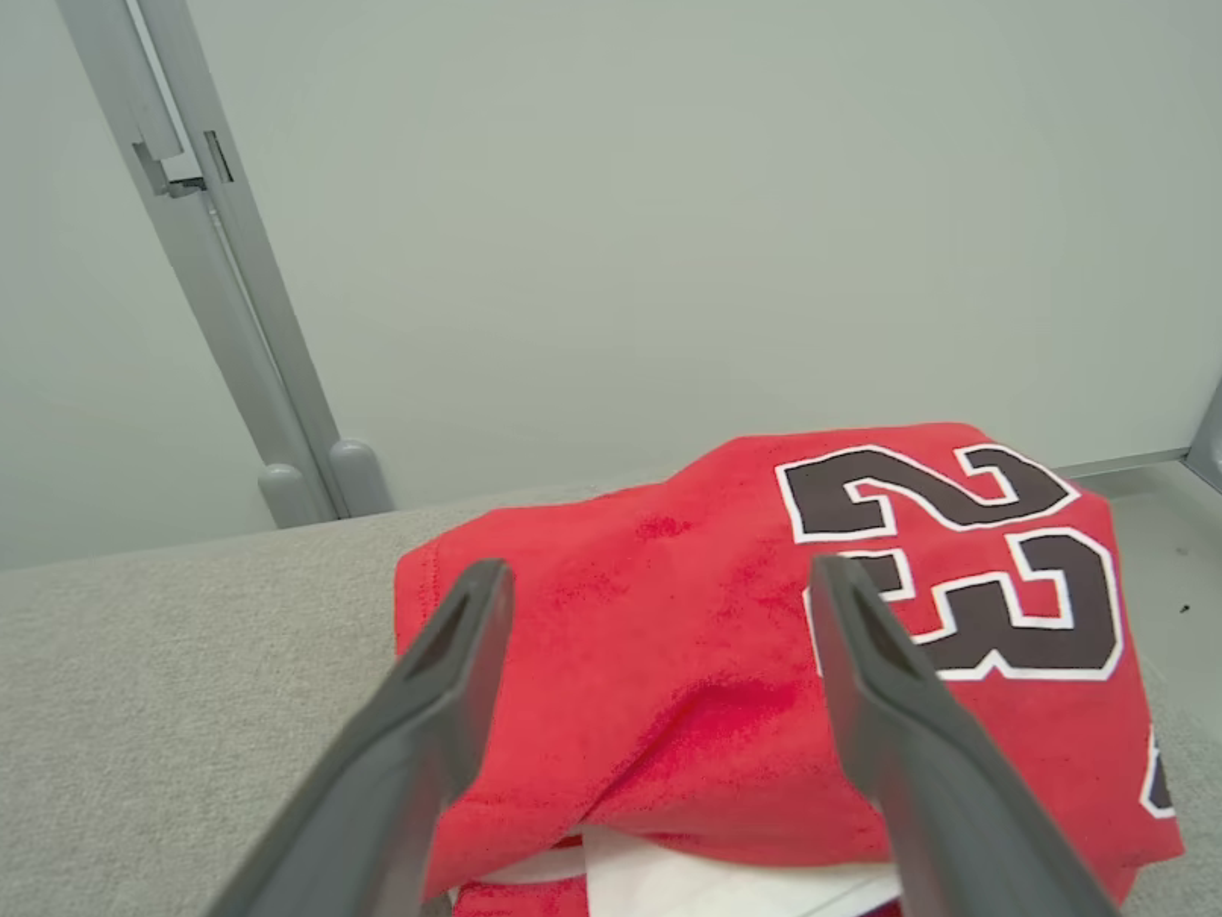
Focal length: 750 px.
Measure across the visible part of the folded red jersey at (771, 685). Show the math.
Actual span ≈ 12.9 cm
Edges: (729, 443), (803, 865)
Span in the image = √((803 − 729)² + (865 − 443)²) = 428 px
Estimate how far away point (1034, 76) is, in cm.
54.4
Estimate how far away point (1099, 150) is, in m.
0.583
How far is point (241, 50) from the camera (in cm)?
47.5
